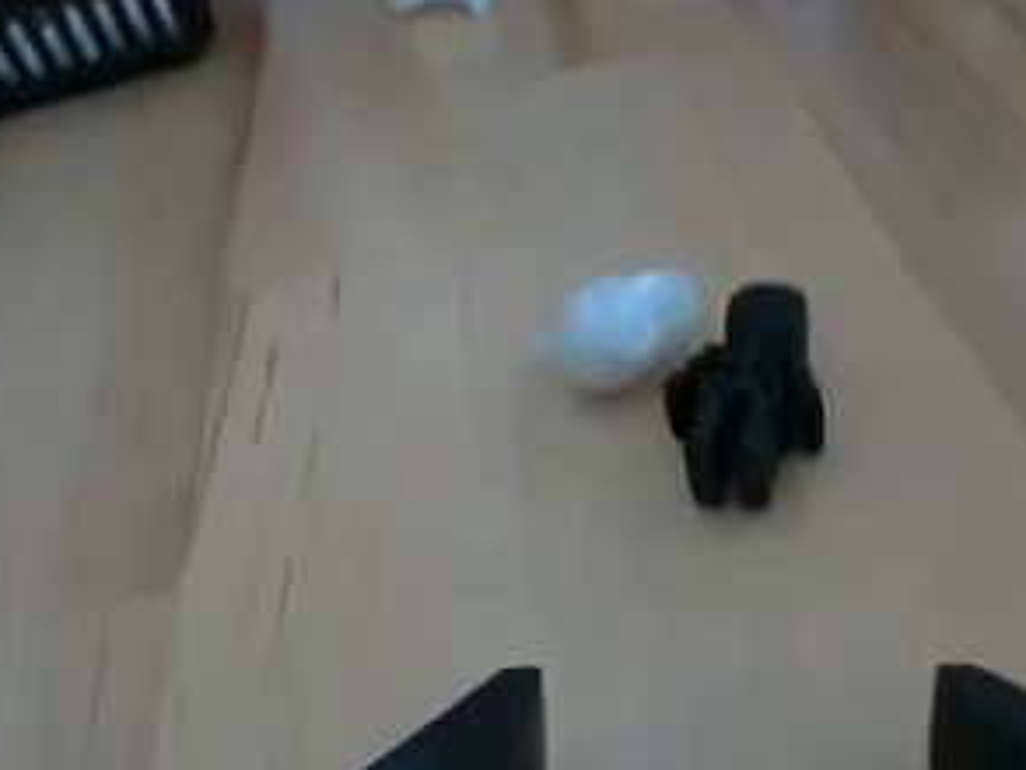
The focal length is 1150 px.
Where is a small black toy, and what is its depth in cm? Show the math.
Position in the image: (740, 393)
Edge pixels: (666, 411), (818, 387)
Size in the image = sqrt((818 - 666)**2 + (411 - 387)**2) = 154 px
True size ~ 2.0 cm
Depth = focal length * true size / size in the image = 1150 * 2.0 / 154 = 14.9 cm
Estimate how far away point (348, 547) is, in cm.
15.0
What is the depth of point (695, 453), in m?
0.14
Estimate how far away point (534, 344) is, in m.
0.18
